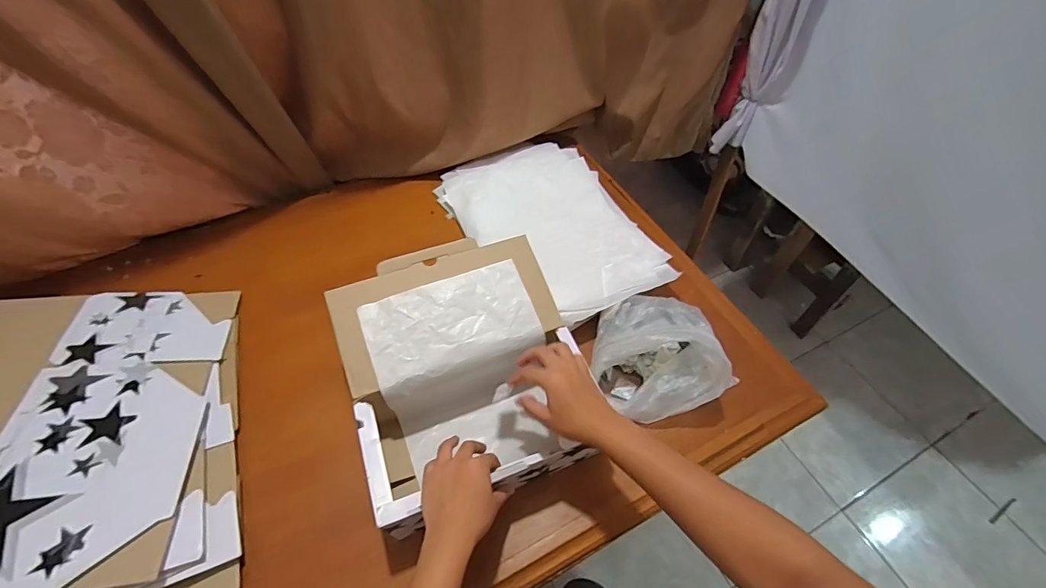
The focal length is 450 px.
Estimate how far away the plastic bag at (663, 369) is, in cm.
63.3
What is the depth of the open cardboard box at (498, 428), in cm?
59.7
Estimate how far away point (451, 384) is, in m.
0.53
